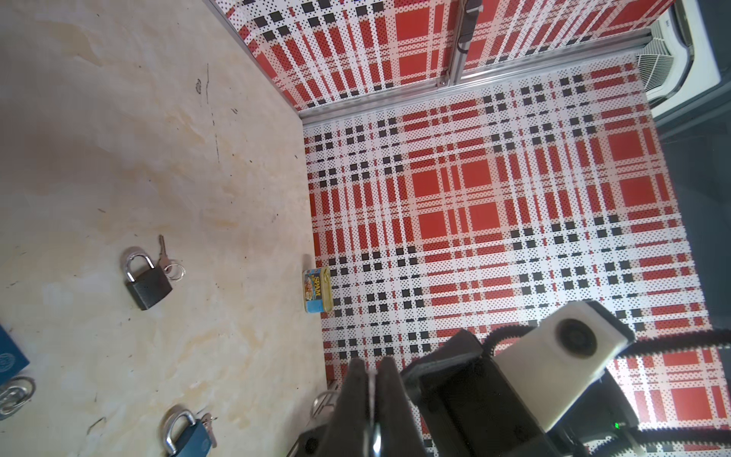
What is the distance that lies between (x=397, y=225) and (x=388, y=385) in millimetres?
672

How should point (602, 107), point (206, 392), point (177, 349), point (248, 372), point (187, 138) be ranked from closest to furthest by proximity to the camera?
point (177, 349) → point (206, 392) → point (187, 138) → point (248, 372) → point (602, 107)

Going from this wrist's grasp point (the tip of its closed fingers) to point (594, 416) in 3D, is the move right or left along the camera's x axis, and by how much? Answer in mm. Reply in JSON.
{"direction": "right", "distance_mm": 176}

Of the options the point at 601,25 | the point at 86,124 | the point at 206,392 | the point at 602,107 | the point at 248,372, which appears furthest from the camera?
the point at 602,107

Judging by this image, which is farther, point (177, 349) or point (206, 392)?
point (206, 392)

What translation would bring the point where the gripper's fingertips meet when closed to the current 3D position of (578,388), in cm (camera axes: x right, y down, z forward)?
(12.5, 4.0, 6.0)

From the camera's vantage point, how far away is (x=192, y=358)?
0.297 meters

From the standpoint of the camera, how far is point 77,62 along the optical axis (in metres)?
0.228

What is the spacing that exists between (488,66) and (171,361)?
87.9 centimetres

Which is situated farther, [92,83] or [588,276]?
[588,276]

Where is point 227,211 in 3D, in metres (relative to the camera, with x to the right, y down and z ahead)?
(-0.217, -0.020, 0.388)

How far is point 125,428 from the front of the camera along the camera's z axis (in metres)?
0.224

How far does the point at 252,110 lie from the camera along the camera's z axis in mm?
497

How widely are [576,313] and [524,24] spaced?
0.686m

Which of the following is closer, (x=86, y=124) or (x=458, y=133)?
(x=86, y=124)

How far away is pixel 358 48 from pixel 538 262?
674mm

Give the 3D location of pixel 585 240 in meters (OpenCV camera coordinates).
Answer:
(0.550, 0.034, 0.660)

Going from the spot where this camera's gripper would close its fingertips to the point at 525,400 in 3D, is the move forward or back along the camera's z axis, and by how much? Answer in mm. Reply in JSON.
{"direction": "forward", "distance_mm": 73}

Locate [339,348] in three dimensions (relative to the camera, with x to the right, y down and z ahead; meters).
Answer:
(-0.090, 0.329, 0.740)

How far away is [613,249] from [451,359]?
2.426 feet

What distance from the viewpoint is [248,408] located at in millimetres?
372

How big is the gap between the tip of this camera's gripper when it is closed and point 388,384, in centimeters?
1.9

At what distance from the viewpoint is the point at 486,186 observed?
28.07 inches

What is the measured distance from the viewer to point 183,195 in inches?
12.46

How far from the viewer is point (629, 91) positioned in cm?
67.6

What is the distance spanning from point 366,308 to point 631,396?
666 mm

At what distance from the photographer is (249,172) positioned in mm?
457
